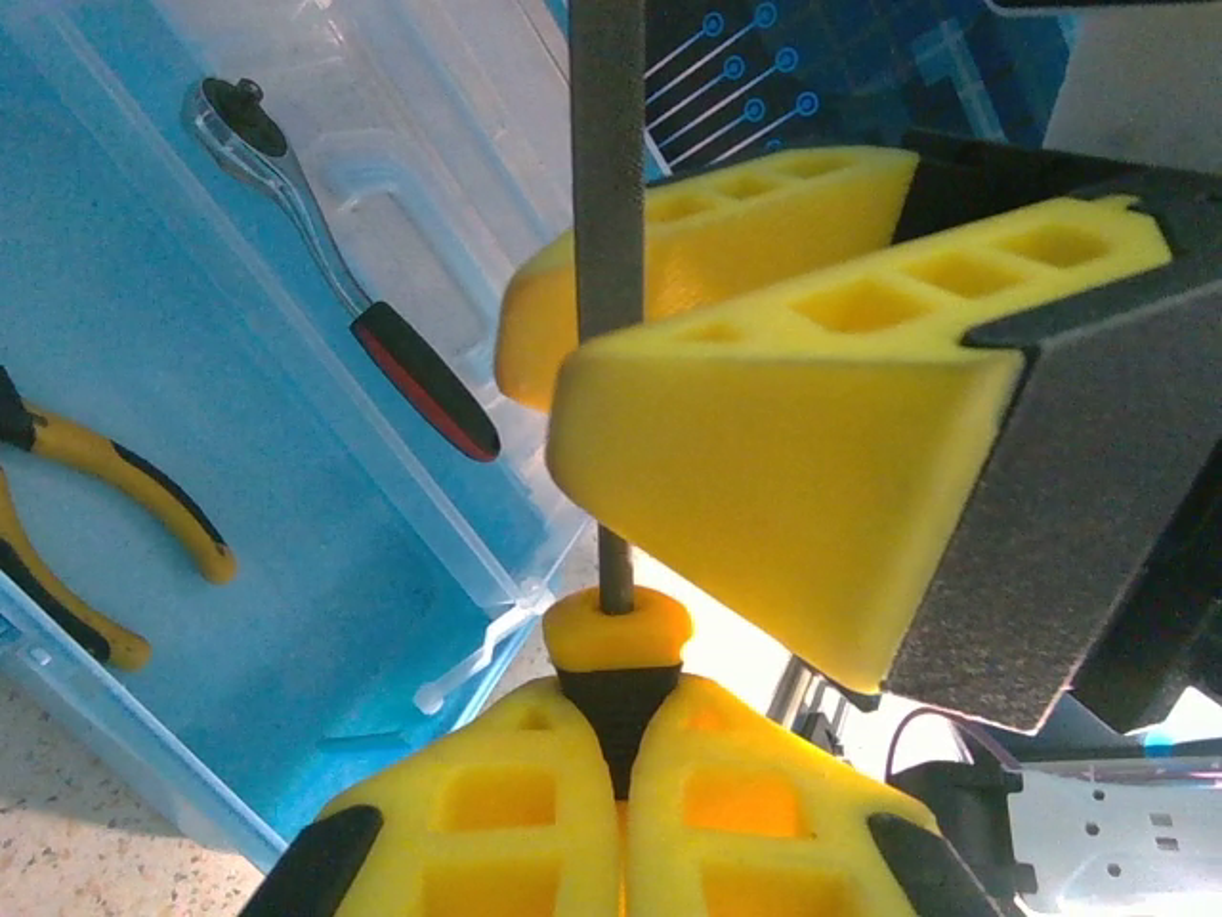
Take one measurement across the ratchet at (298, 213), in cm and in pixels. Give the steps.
Actual size ≈ 14.1 cm
Edge pixels: (206, 79), (468, 458)
Size in the image = √((468 - 206)² + (458 - 79)²) = 461 px
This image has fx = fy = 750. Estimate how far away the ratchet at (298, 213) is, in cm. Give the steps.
Depth = focal length · actual size / size in the image = 750 · 14.1 / 461 = 22.9 cm
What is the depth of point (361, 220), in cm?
37.3
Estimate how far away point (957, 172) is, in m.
0.11
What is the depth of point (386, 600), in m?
0.32
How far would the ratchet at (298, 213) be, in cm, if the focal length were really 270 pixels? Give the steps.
Depth = focal length · actual size / size in the image = 270 · 14.1 / 461 = 8.3 cm
